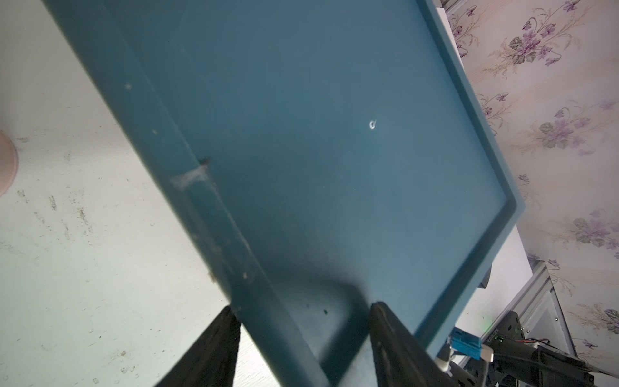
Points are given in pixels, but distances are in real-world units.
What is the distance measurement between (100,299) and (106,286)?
0.039ft

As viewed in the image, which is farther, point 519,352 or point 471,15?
point 471,15

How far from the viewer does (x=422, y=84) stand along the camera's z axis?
14.8cm

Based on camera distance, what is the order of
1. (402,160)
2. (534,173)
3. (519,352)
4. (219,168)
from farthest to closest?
(534,173) > (519,352) > (402,160) > (219,168)

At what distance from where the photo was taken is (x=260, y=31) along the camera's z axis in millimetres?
98

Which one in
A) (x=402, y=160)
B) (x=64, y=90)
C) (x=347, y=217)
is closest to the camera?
(x=347, y=217)

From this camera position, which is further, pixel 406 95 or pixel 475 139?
pixel 475 139

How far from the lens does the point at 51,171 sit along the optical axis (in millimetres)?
216

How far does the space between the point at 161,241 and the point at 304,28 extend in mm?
248

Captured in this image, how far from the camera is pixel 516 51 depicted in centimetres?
52.3

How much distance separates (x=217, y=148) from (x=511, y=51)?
763 millimetres

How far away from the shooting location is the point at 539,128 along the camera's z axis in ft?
1.739

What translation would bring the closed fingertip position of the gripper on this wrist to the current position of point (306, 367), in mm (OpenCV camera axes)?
(0, 9, -17)

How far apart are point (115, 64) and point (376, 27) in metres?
0.137

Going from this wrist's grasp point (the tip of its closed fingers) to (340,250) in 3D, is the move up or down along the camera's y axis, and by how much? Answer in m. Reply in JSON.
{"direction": "up", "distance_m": 0.024}

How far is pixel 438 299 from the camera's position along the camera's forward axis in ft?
0.408

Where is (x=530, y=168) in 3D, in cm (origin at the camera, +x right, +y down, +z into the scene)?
(58.1, -5.4, 56.2)

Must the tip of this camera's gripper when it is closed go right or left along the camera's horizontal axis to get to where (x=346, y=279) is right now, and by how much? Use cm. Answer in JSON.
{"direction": "right", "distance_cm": 1.9}

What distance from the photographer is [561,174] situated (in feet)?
1.716

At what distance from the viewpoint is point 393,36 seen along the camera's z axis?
14.1 cm

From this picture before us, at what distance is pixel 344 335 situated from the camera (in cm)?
9.8

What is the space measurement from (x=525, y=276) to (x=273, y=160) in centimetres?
74.2

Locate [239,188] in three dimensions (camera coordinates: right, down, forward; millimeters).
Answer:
(-26, -1, 84)

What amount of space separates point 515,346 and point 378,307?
0.569 metres

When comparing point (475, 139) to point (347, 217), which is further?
point (475, 139)

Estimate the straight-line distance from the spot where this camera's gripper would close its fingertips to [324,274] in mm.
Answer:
17

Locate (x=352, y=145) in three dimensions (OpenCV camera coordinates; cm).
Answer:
(2.4, -2.2, 11.4)
